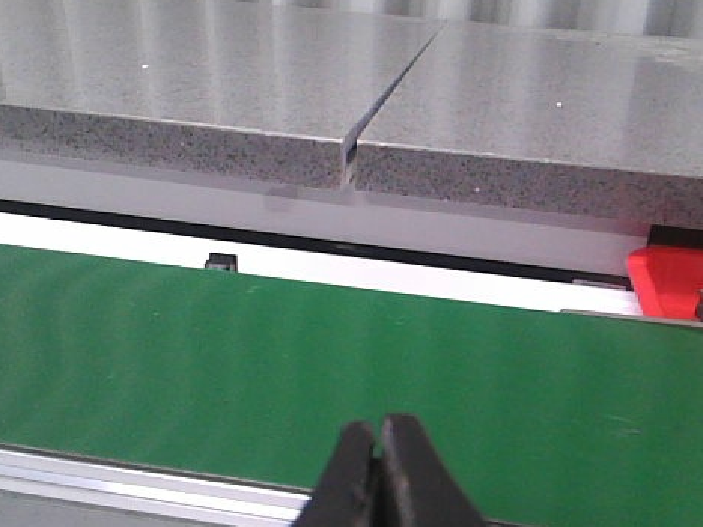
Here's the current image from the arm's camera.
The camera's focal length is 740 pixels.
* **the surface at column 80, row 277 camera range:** 15.2 in.
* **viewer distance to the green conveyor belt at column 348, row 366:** 12.8 in.
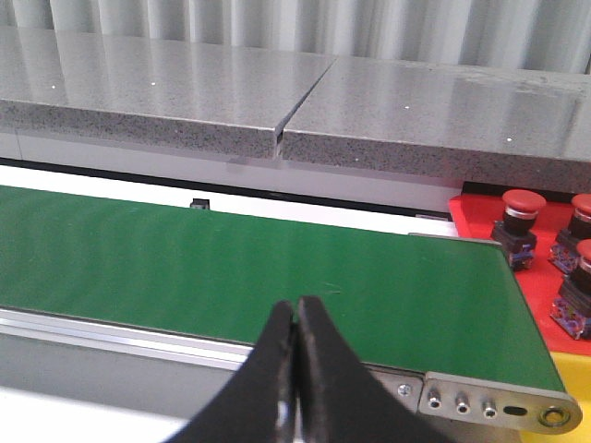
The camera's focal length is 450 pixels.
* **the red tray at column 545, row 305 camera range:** 16.1 in.
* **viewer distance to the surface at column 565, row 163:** 19.1 in.
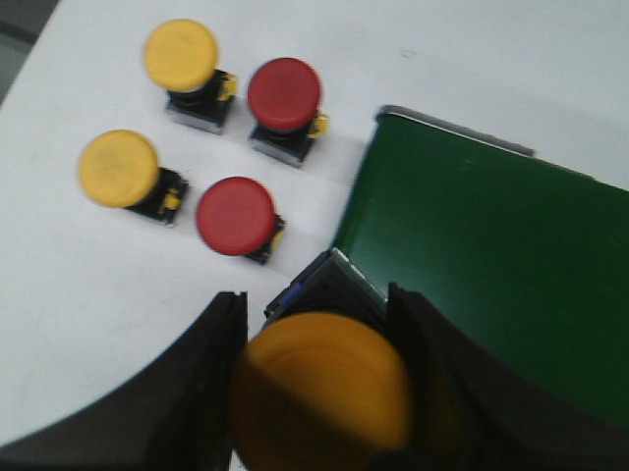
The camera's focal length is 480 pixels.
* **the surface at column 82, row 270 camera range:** 11.6 in.
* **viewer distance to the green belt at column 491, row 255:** 9.2 in.
